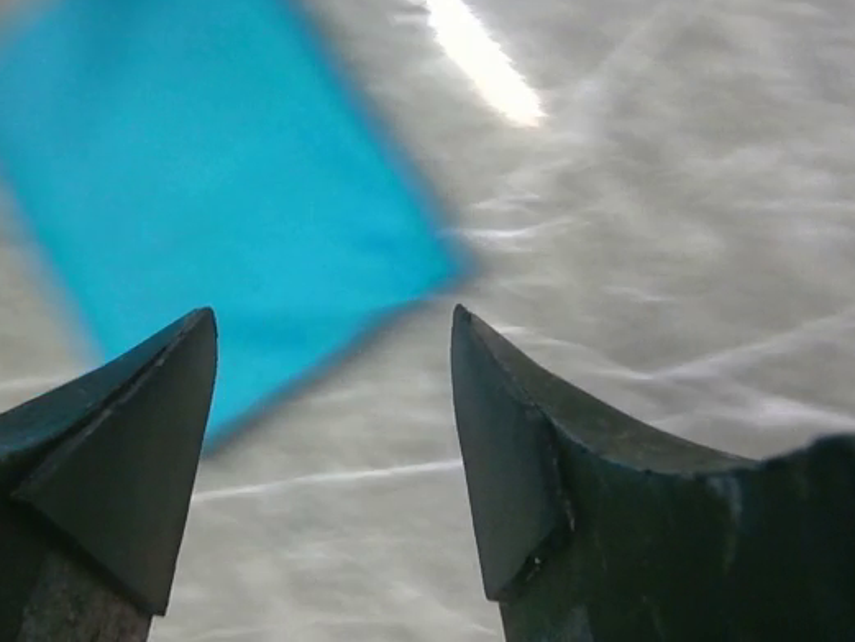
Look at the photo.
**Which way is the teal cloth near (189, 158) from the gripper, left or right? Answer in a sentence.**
Aligning the TCP with the teal cloth near (189, 158) requires a shift to the left.

